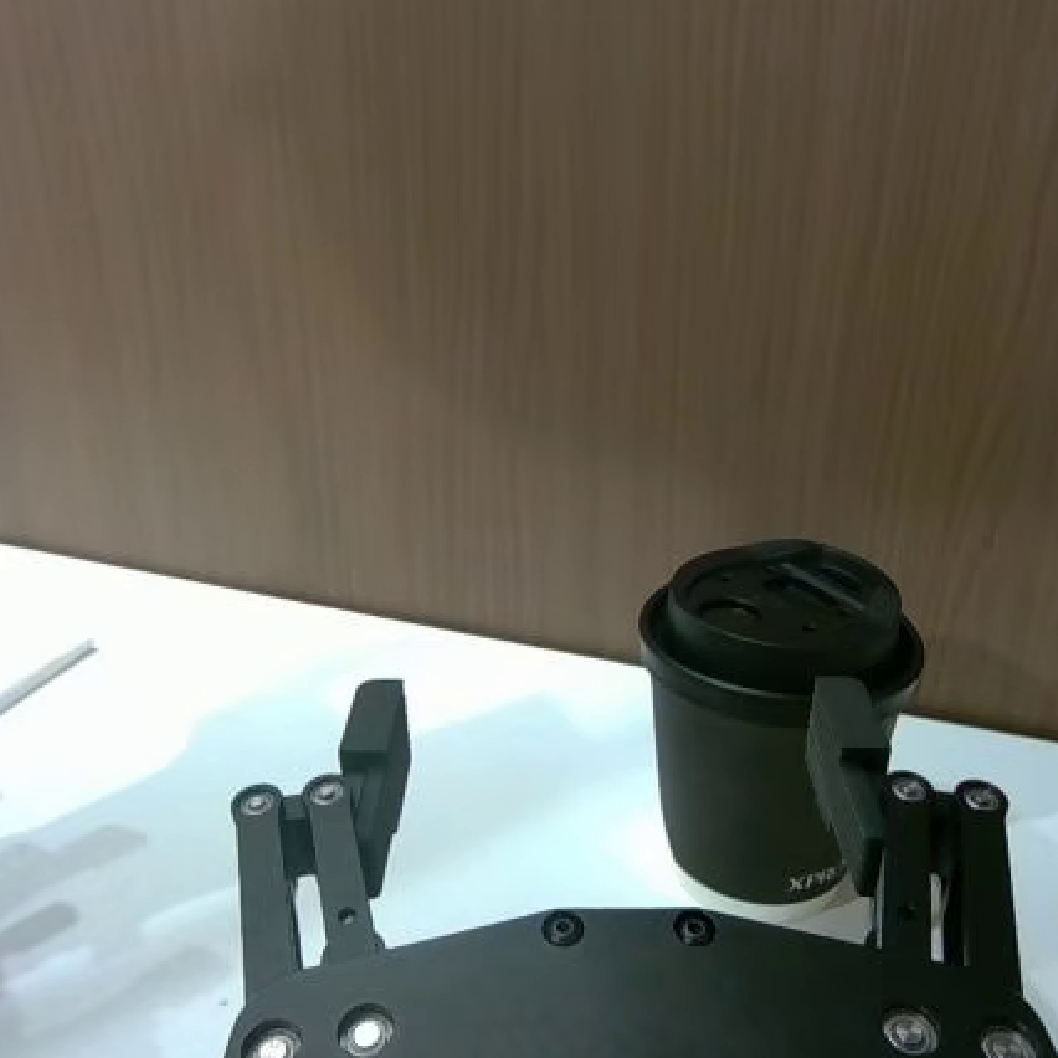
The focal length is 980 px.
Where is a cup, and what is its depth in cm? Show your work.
Location: (756, 619)
Endpoints: (769, 541), (814, 909)
Apparent span = sqrt((814 - 769)**2 + (909 - 541)**2) = 371 px
Real span ~ 12.2 cm
Depth = focal length * real span / apparent span = 980 * 12.2 / 371 = 32.2 cm
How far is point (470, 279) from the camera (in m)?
0.433
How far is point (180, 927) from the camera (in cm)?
32.0
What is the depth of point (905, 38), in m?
0.346
